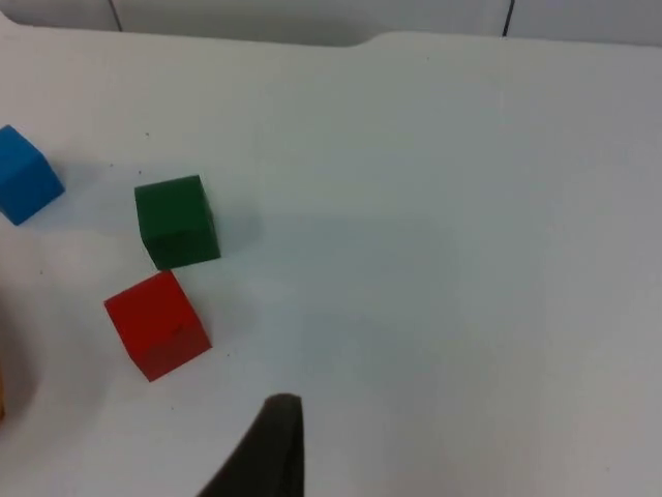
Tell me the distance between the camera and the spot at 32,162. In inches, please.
19.4

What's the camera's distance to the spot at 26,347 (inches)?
18.4

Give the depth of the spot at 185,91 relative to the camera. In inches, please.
23.6

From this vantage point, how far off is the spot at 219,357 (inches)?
18.2

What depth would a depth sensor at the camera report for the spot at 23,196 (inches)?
20.0

